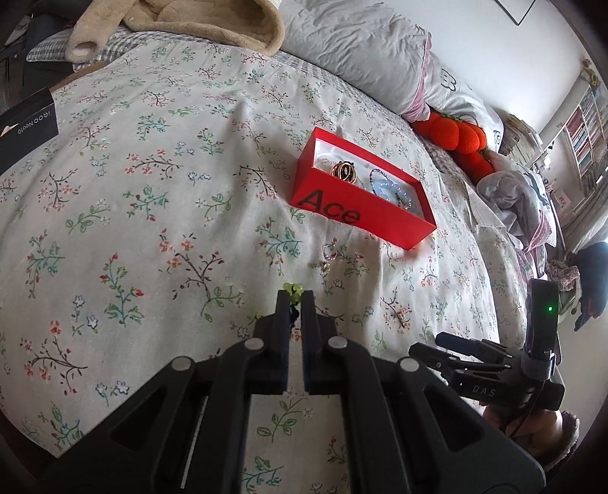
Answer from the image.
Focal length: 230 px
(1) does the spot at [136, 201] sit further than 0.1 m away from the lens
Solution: yes
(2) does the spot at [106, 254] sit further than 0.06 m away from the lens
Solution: yes
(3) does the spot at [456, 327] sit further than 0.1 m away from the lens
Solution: yes
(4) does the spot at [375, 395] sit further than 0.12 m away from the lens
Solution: no
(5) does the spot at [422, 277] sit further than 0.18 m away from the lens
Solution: yes
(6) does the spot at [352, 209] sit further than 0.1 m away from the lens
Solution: yes
